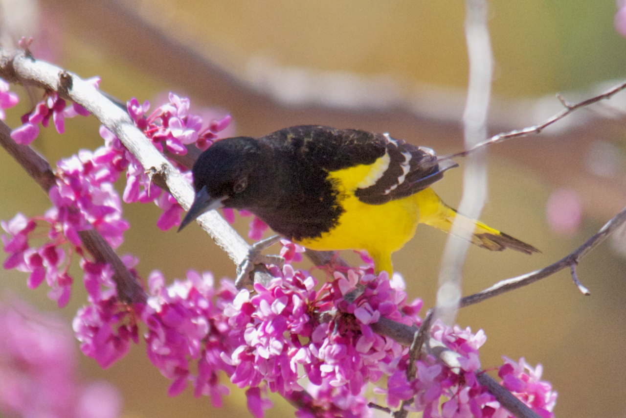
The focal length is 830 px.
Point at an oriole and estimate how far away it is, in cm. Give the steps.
Position in the image: (334, 190)
Opposite edges: (194, 165), (534, 248)
Apparent size = sqrt((534 - 194)**2 + (248 - 165)**2) = 350 px
True size ~ 16.5 cm
Distance from the camera = focal length * true size / apparent size = 830 * 16.5 / 350 = 39.1 cm
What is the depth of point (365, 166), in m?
0.408
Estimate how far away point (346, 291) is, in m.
0.323
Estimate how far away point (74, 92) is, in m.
0.329
